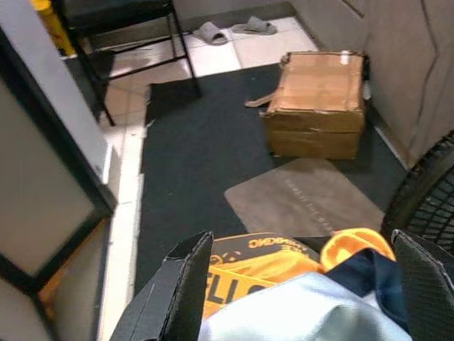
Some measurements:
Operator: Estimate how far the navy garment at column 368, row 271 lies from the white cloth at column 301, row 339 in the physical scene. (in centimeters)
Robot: 7.5 cm
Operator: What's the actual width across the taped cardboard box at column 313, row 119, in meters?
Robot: 0.266 m
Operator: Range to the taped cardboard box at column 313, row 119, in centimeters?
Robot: 95.9 cm
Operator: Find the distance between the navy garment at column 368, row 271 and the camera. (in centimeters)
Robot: 19.5 cm
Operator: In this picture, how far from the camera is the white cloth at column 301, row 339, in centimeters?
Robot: 13.7 cm
